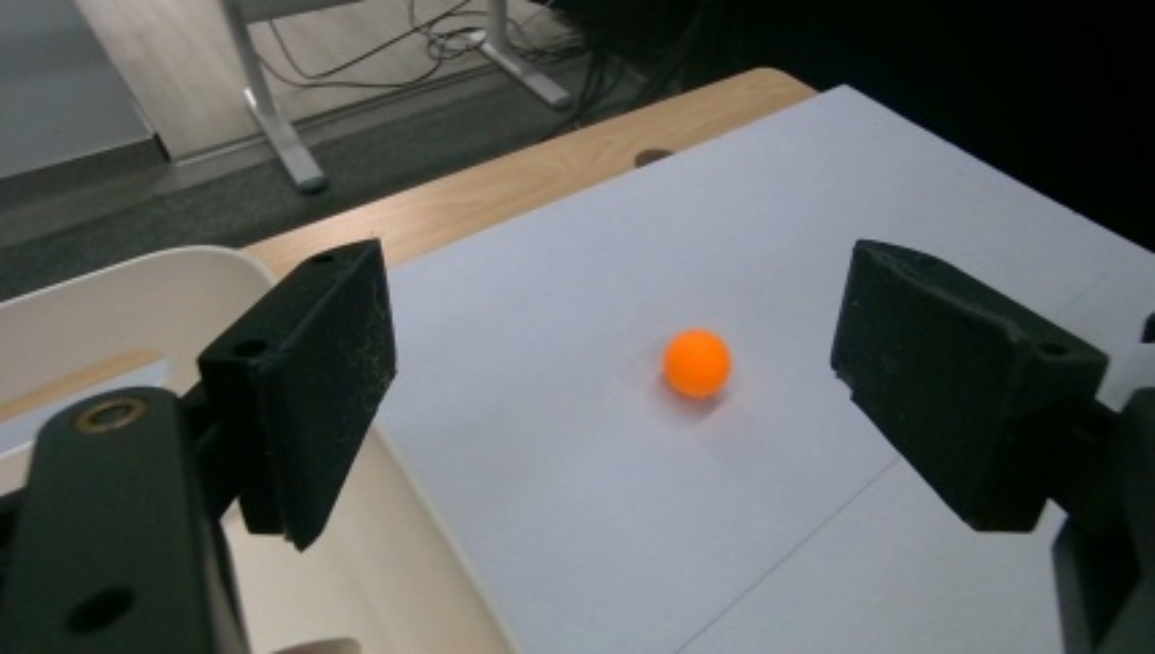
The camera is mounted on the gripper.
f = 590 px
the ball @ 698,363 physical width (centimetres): 4
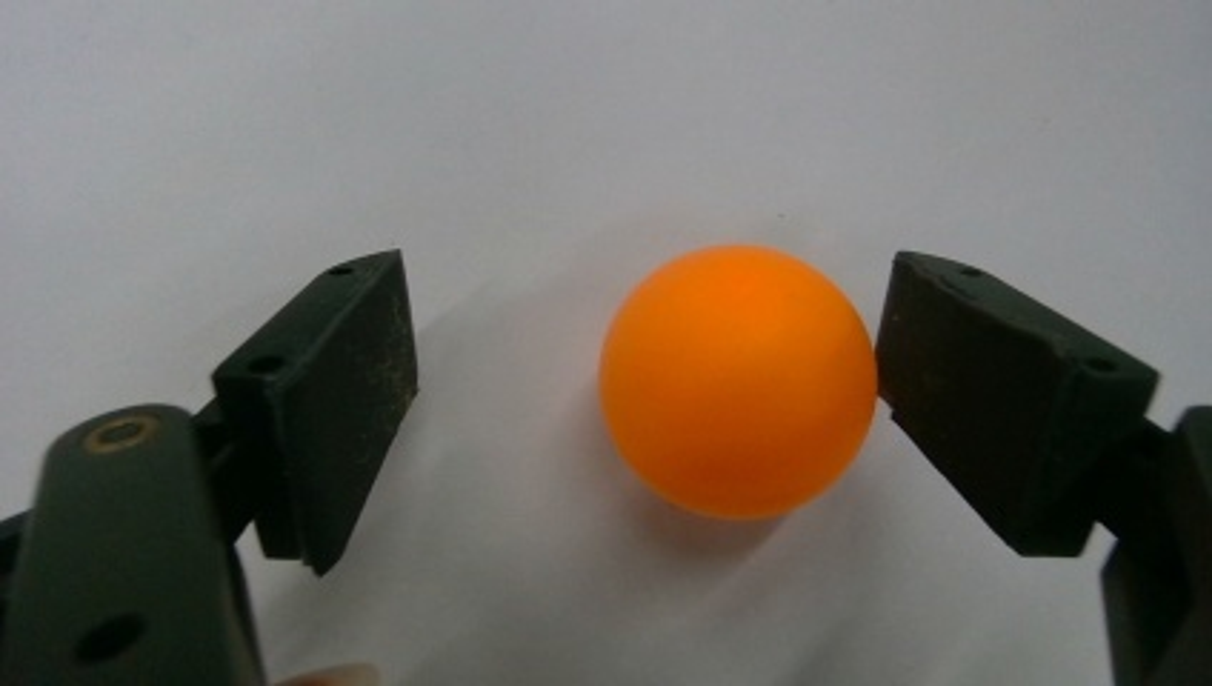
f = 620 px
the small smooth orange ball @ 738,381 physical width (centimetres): 4
